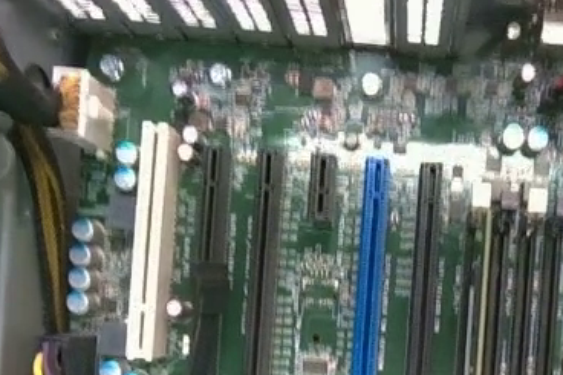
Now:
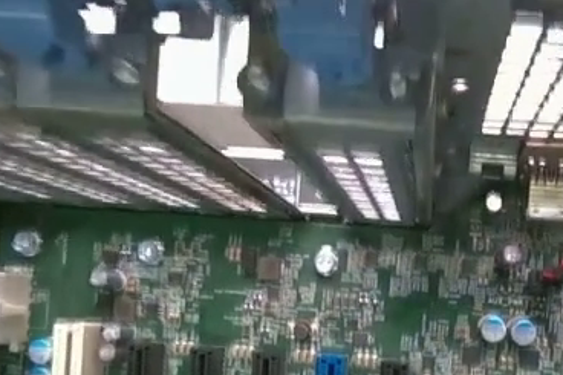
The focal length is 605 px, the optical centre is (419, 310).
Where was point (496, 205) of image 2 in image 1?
[515, 34]
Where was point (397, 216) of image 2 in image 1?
[436, 37]
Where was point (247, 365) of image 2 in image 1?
[303, 172]
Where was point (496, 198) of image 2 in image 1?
[515, 27]
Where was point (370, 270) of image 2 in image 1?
[409, 92]
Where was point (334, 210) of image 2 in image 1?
[385, 27]
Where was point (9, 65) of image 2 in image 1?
out of view
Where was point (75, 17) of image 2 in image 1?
out of view
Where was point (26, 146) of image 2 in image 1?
out of view
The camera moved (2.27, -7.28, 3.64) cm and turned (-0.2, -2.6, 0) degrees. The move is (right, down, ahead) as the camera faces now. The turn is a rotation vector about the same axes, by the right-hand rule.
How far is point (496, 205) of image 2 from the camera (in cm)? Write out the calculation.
In image 1: (515, 34)
Lens distortion: small
With the camera's turn undone = (515, 34) rotated by (0.2, 2.6, 0) degrees = (544, 29)
Disparity in y = 29 - 205 = -176 px
Pixels from centre = 29 - 310 = -281 px
Depth = (focal length * move down - pixels from centre * move ahead) / disparity = (605 * (-7.28) - (-281) * 3.64) / (-176) = (-4404.4 - (-1022.84)) / (-176) = -3381.56 / (-176) = 19.2 cm
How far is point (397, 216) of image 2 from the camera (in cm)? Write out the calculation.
In image 1: (436, 37)
Lens distortion: small
With the camera's turn undone = (436, 37) rotated by (0.2, 2.6, 0) degrees = (464, 34)
Disparity in y = 34 - 216 = -182 px
Pixels from centre = 34 - 310 = -276 px
Depth = (focal length * move down - pixels from centre * move ahead) / disparity = (605 * (-7.28) - (-276) * 3.64) / (-182) = (-4404.4 - (-1004.64)) / (-182) = -3399.76 / (-182) = 18.7 cm
